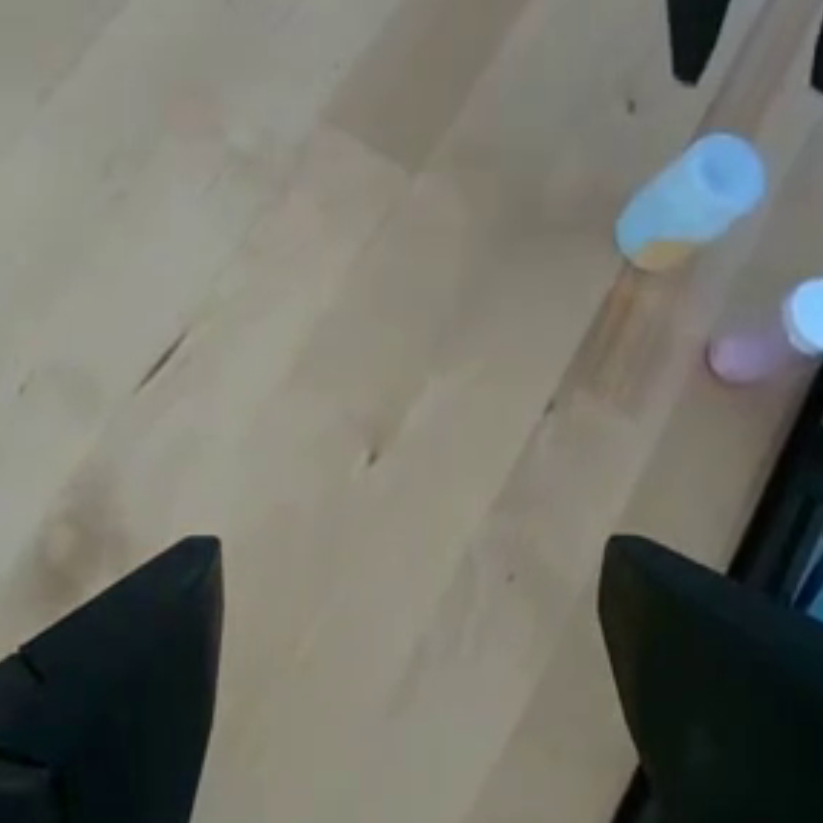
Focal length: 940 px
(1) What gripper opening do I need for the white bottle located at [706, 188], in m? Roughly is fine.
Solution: The white bottle located at [706, 188]: about 0.03 m.
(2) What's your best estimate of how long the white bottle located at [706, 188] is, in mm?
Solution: About 64 mm, I think.
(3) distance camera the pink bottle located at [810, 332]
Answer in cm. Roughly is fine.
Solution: 33 cm or so.
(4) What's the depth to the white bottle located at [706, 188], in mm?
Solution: Looks like 339 mm.
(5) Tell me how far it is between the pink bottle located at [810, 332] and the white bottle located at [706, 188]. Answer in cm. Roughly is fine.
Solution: Roughly 6 cm.
